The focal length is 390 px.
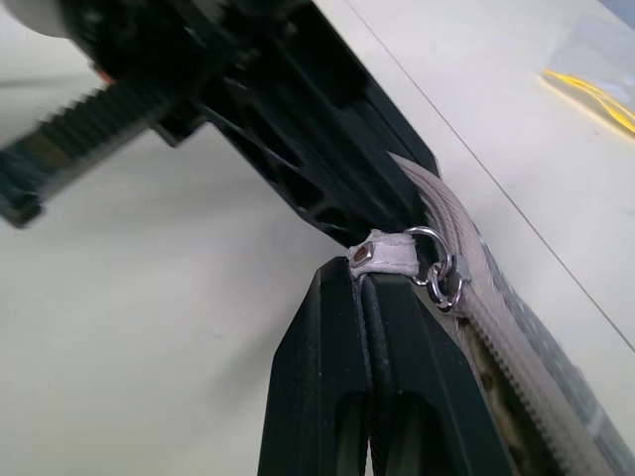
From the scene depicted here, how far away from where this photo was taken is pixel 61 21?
0.302 ft

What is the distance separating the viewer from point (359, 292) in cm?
7.6

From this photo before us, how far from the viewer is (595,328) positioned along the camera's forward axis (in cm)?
21.9

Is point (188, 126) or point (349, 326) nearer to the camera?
point (349, 326)

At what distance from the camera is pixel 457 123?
279mm

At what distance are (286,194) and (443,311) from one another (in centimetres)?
4.7

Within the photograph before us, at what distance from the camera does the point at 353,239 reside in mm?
99

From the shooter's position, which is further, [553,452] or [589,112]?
[589,112]

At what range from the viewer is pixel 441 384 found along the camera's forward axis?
0.058 m

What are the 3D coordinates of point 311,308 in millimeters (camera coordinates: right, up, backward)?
(0, -13, -71)

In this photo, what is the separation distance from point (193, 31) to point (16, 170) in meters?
0.046

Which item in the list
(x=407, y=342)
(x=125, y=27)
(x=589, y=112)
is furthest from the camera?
(x=589, y=112)

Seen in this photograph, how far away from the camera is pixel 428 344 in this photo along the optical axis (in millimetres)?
63

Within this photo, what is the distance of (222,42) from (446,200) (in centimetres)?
6.1

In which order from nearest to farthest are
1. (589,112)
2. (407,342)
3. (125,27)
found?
(407,342) → (125,27) → (589,112)

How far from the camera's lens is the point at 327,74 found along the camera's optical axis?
0.296 feet

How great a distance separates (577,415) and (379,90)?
78 mm

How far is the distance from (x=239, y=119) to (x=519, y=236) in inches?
8.01

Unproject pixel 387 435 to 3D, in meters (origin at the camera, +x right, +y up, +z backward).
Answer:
(0.012, -0.031, -0.061)

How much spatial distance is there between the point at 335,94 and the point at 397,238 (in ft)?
0.116

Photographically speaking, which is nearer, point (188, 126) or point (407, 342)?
point (407, 342)

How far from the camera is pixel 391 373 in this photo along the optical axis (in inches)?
2.34

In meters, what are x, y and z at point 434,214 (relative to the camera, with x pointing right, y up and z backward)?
(0.028, 0.005, -0.090)
